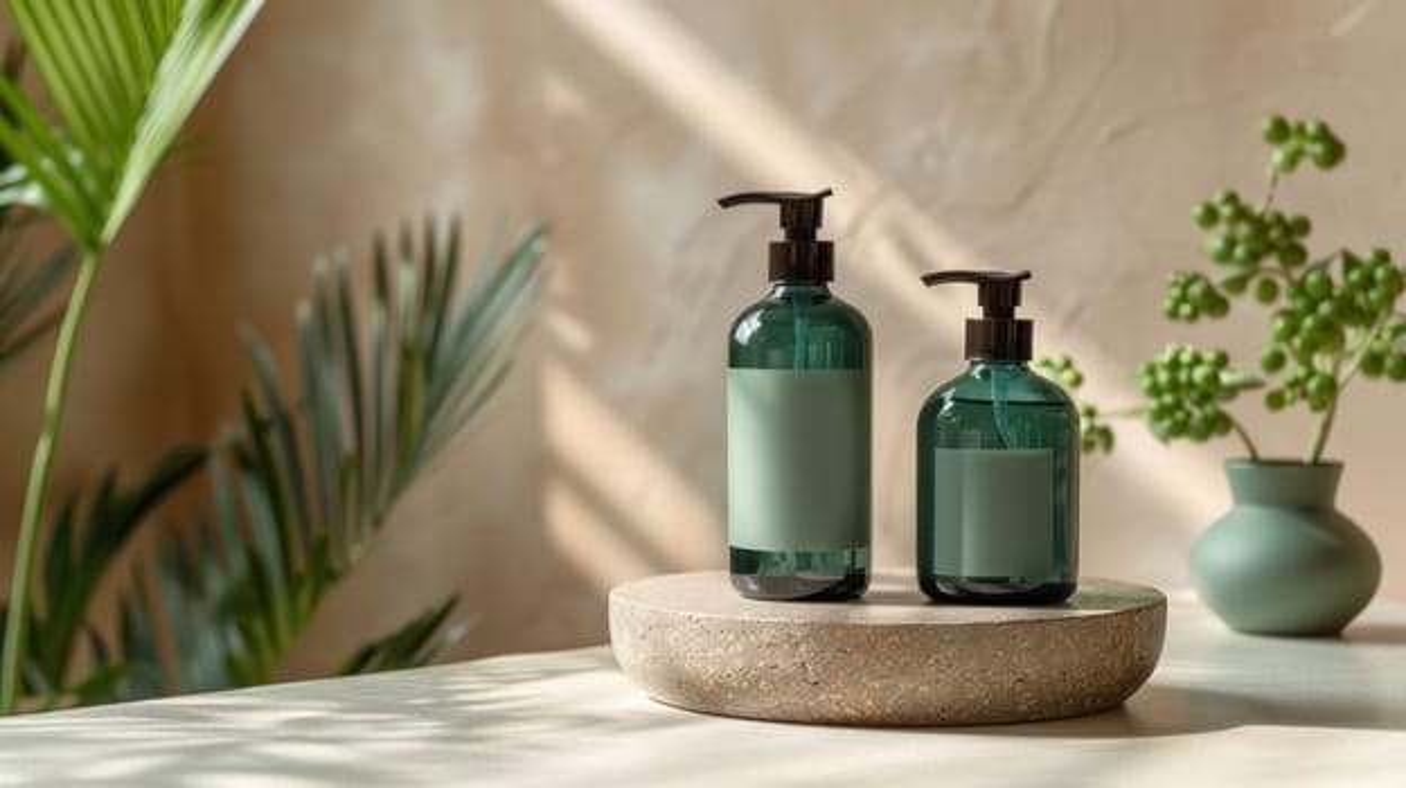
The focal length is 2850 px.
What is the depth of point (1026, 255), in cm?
183.8
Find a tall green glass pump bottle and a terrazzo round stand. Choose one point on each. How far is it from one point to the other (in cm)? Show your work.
Tall green glass pump bottle: at (801, 424), depth ~ 134.5 cm
Terrazzo round stand: at (886, 654), depth ~ 127.3 cm
Gap in the image plane ~ 10.8 cm
Depth gap = 134.5 - 127.3 = 7.2 cm
Straight-line distance = sqrt(gap in the image plane**2 + depth gap**2) = sqrt(10.8**2 + 7.2**2) = 13.0 cm
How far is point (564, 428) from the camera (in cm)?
216.9
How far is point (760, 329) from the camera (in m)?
1.36
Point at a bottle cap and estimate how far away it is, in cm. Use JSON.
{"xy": [994, 314], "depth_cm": 135.0}
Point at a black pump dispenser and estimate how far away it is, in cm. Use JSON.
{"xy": [798, 235], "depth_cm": 136.0}
